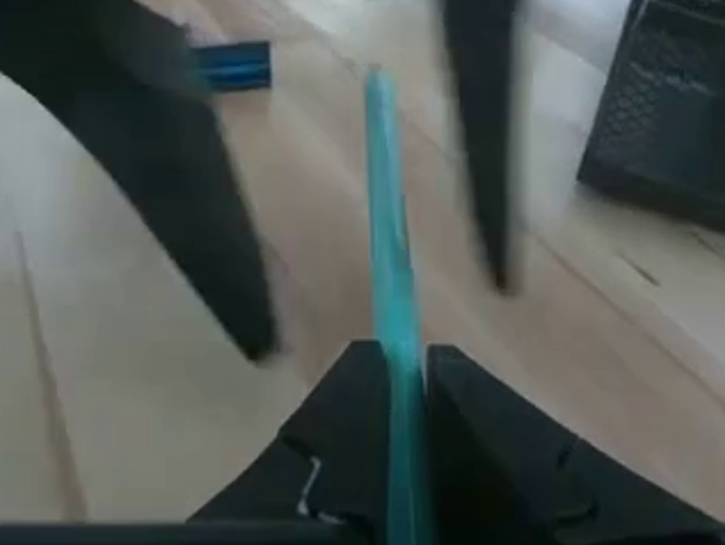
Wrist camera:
### Distance of the thin teal pen at (387, 264) from the lens?
13.5 centimetres

### what is distance of the spot at pixel (700, 333) to the camera
17.3 centimetres

### Tell me by how much the spot at pixel (271, 74) is farther from the camera than the spot at pixel (33, 285).
8.6 centimetres

### What's the range from the camera to the spot at pixel (378, 456)?
7.2 centimetres

### How far away does the spot at pixel (508, 172) sit from the point where this was shot?
12.0 centimetres

### How far is the spot at pixel (35, 40) from me, looking through this camera?
11.4 centimetres

